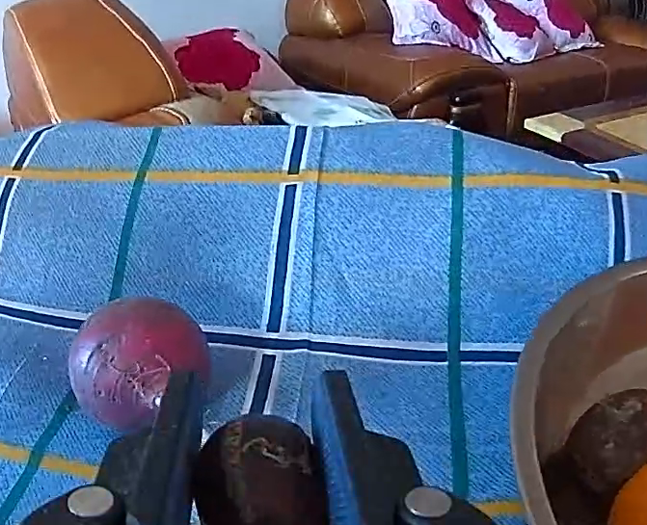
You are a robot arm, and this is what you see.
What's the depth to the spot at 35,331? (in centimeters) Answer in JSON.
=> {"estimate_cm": 25.7}
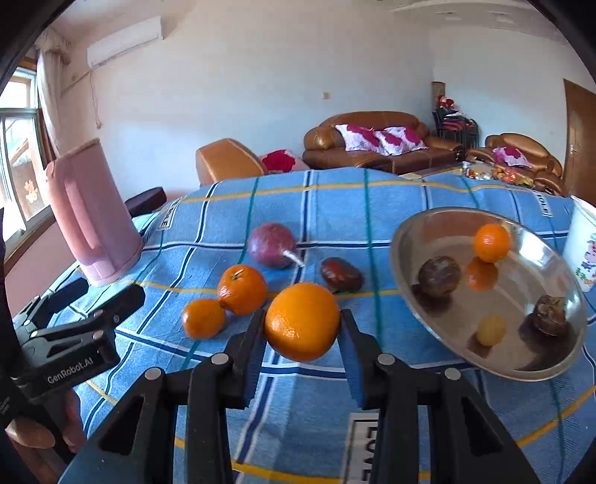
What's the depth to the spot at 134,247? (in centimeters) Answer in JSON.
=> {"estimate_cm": 32.3}
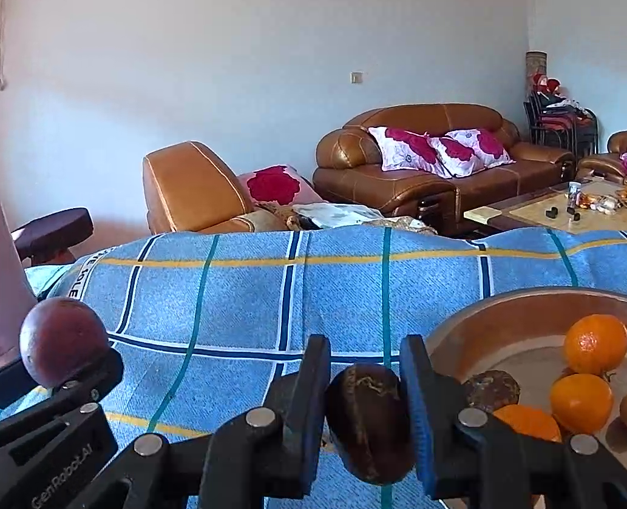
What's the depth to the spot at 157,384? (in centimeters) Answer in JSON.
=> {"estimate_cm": 25.6}
